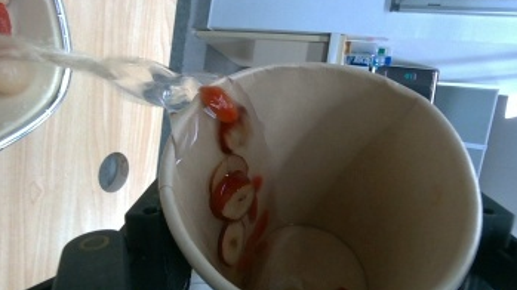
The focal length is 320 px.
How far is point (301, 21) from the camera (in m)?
1.44
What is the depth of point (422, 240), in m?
0.09
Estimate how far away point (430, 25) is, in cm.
130.5
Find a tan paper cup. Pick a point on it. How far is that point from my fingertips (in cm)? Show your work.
Where the fingertips would meet: pixel (300, 181), depth ≈ 11.2 cm
Tan paper cup: pixel (371, 181), depth ≈ 12.4 cm
Forward = object depth - fingertip depth = 12.4 - 11.2 = 1.2 cm
Right of the fingertips ≈ 2.8 cm
Down from the fingertips ≈ 0.1 cm
Total distance = √(forward² + right² + down²) = √(1.2² + 2.8² + 0.1²) = 3.0 cm
